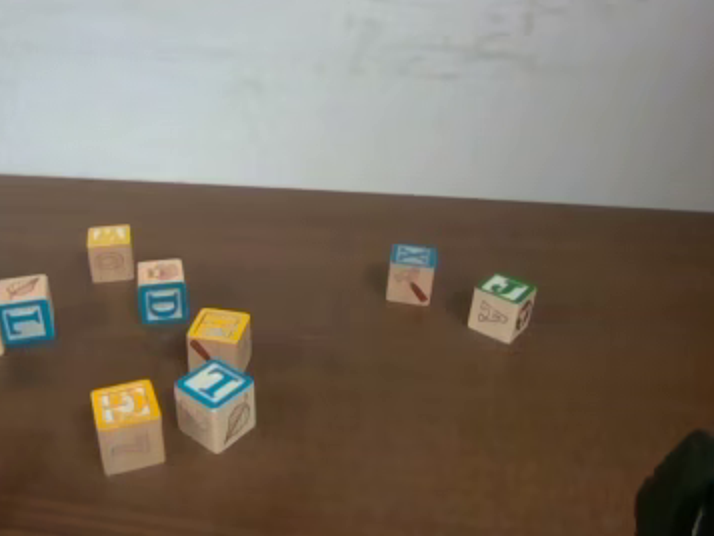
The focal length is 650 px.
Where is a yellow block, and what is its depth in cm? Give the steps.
Pixel: (123, 405)
Edge pixels: (95, 412), (155, 398)
Size in the image = sqrt((155 - 95)^2 + (412 - 398)^2) = 62 px
Actual size: about 2.9 cm
Depth = focal length * actual size / size in the image = 650 * 2.9 / 62 = 30.4 cm
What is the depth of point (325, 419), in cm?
35.8
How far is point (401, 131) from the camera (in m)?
0.604
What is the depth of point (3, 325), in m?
0.399
